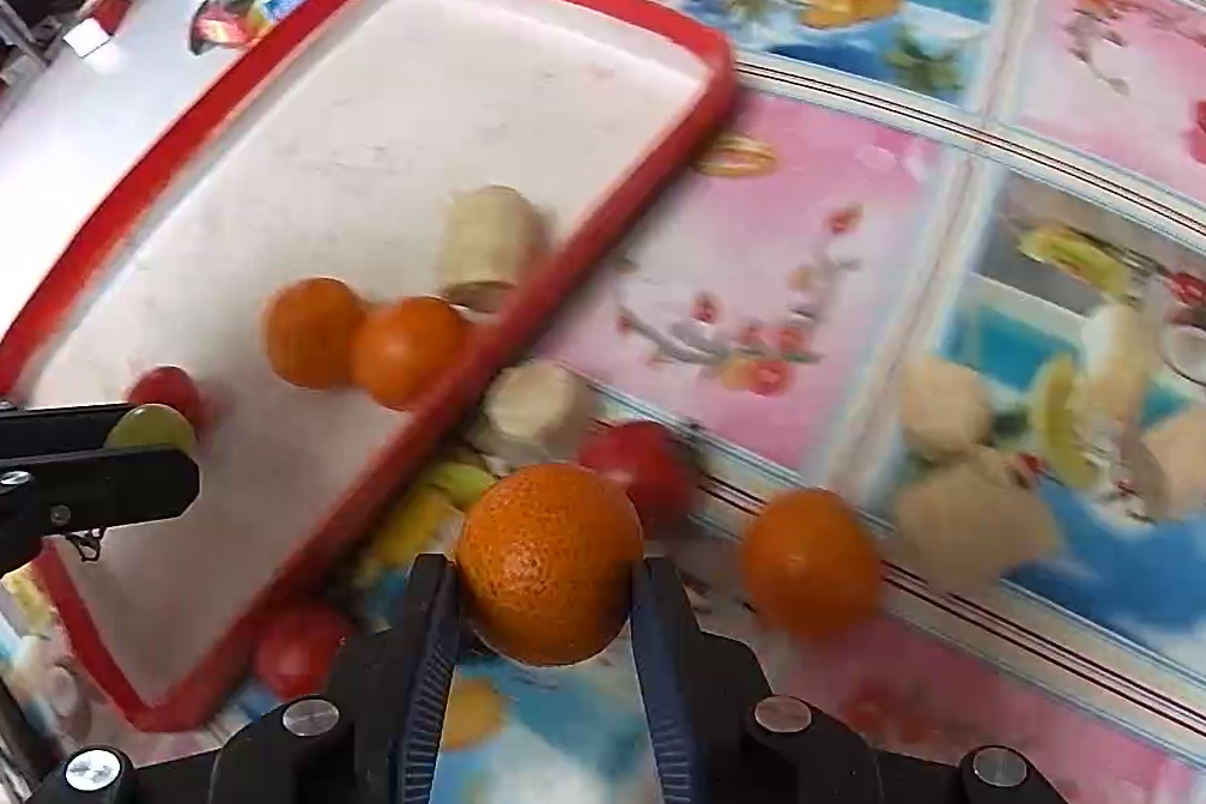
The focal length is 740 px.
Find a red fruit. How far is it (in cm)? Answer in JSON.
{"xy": [641, 461], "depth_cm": 17.9}
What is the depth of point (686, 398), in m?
0.209
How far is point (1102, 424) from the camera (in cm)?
16.2
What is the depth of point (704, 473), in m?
0.198
